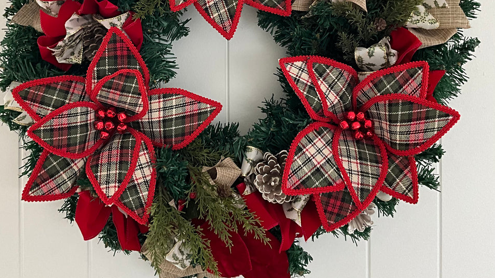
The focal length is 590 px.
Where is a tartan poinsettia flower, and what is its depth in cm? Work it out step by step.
Pixel: (108, 127)
Endpoints: (26, 185), (216, 101)
Apparent size = sqrt((216 - 26)^2 + (185 - 101)^2) = 208 px
Real size: about 25.9 cm
Distance = focal length * real size / apparent size = 590 * 25.9 / 208 = 73.5 cm
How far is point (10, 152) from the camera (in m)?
0.90
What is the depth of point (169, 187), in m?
0.75
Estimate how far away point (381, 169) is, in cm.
73.2
